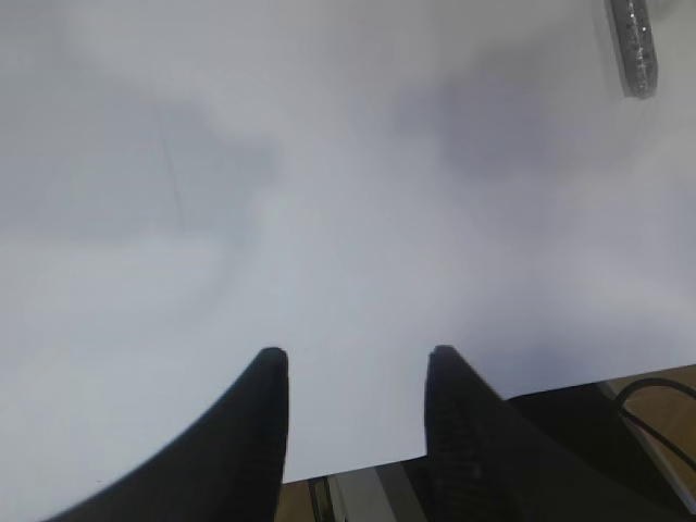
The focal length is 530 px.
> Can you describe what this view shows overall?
A pale, mostly bare surface fills most of the view, with two dark gripper fingers reaching in from the bottom. A slim grey object with a speckled look sits near the top right corner. Past the surface's lower edge there are dark items, a black cable and some brown areas.
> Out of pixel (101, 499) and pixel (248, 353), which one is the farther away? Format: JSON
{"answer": "pixel (248, 353)"}
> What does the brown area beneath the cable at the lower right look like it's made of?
Possibly wood, but it's hard to be sure
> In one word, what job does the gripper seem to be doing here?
Unclear
